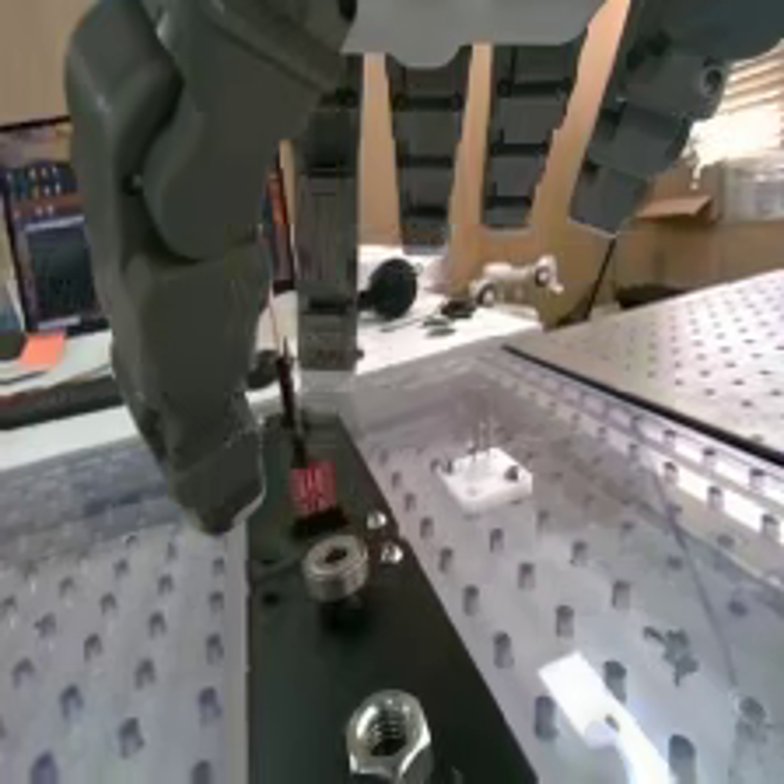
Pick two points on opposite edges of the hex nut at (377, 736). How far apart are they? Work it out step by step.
Actual size: about 1.9 cm
Opposite edges: (348, 736), (428, 736)
Size in the image = 428 - 348 = 80 px
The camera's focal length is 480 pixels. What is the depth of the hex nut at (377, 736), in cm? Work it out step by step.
Depth = focal length * actual size / size in the image = 480 * 1.9 / 80 = 11.4 cm
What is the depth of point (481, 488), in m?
0.239
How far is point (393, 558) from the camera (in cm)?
19.7
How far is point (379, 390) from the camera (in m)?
0.423
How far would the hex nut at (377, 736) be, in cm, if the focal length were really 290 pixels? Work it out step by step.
Depth = focal length * actual size / size in the image = 290 * 1.9 / 80 = 6.9 cm
